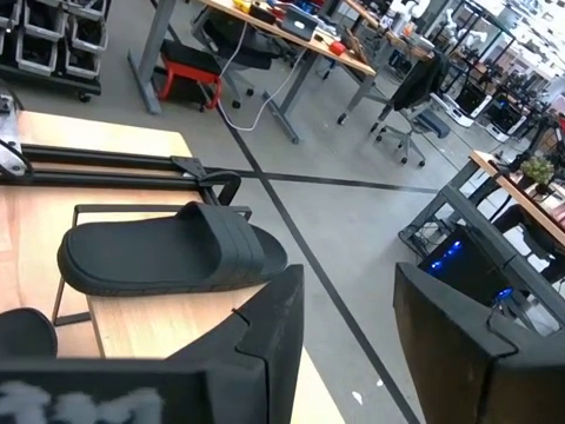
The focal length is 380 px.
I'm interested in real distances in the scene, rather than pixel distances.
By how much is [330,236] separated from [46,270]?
202.7 centimetres

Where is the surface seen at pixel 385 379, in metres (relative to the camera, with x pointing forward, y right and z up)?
(1.802, 0.501, -0.813)

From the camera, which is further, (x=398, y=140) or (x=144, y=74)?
(x=398, y=140)

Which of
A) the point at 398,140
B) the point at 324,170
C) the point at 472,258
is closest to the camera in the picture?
the point at 472,258

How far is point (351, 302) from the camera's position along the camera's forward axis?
2082 mm

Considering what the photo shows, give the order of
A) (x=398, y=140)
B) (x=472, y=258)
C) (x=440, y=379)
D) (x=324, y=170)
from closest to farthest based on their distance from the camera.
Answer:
1. (x=440, y=379)
2. (x=472, y=258)
3. (x=324, y=170)
4. (x=398, y=140)

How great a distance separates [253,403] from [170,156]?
0.773m

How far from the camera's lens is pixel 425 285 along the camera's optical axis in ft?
0.280

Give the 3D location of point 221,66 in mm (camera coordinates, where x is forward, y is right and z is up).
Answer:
(2573, -398, 969)

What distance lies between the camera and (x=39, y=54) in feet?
6.247

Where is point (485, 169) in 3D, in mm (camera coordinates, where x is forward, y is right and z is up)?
(2391, 1330, 282)

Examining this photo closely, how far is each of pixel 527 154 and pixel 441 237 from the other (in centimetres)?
81.6

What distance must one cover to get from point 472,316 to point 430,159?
4.941 m

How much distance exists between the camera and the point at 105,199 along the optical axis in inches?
24.91

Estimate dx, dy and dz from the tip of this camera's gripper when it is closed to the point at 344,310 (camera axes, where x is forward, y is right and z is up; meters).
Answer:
(1.900, 0.313, -0.505)

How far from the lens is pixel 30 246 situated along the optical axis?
0.515 metres

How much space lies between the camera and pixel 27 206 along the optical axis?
554mm

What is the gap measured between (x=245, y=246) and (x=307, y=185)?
2334 mm

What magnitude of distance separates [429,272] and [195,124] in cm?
184.8

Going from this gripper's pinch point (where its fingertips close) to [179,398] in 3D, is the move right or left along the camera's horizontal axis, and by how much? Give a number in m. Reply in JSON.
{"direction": "left", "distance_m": 0.028}

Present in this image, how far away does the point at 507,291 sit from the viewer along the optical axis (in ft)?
7.207

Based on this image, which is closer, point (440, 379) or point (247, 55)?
point (440, 379)

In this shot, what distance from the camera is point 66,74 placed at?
6.534 feet

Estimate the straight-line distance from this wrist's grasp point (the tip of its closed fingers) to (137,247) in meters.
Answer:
0.319

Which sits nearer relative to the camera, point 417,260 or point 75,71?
point 75,71

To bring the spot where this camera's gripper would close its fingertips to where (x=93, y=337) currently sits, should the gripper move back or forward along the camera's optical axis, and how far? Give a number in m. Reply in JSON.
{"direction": "forward", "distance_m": 0.365}

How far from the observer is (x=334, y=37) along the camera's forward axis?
2.778m
